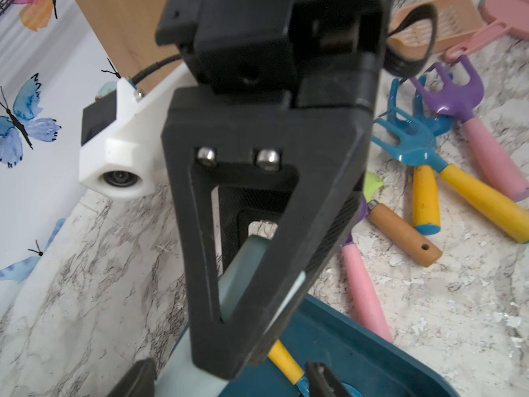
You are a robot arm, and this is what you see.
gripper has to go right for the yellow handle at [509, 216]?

Yes.

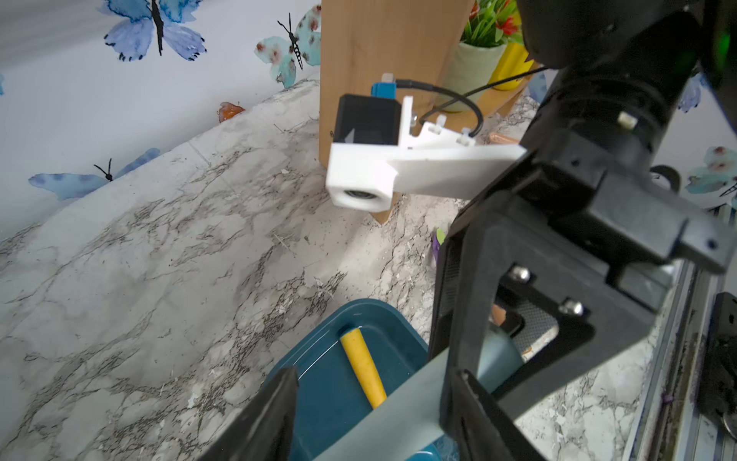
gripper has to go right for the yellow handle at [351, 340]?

No.

